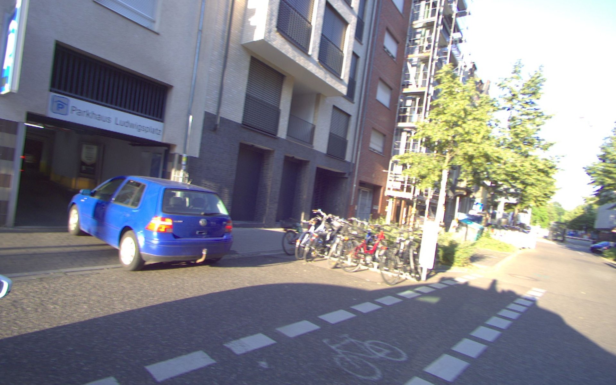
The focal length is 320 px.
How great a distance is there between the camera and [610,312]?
6.59m

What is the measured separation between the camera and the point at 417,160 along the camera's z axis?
11.2 meters

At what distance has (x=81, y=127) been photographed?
289 inches

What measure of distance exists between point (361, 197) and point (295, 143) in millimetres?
7683

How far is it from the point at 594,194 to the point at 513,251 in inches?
652

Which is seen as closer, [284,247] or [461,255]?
[284,247]

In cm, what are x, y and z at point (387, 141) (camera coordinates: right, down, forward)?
(478, -353, 1952)

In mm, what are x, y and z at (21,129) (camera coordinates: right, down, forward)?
(-5651, -1344, 6209)

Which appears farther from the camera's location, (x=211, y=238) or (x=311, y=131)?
(x=311, y=131)

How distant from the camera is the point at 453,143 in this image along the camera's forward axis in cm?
1164

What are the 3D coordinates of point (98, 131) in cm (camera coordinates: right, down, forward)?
(-509, -162, 763)

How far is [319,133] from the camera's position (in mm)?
13952

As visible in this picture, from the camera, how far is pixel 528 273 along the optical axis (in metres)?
10.8

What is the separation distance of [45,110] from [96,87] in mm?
2560

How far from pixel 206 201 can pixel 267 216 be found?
659 centimetres

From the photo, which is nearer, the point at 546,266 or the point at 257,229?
the point at 257,229

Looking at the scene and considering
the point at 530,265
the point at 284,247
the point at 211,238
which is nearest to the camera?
the point at 211,238

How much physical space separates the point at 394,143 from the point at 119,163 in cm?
1451

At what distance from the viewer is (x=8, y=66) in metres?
5.76

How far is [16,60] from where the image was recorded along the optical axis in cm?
521

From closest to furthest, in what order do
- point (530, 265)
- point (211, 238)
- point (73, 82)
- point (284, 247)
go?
1. point (211, 238)
2. point (284, 247)
3. point (73, 82)
4. point (530, 265)

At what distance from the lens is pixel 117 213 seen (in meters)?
5.28

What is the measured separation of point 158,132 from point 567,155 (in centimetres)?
1902
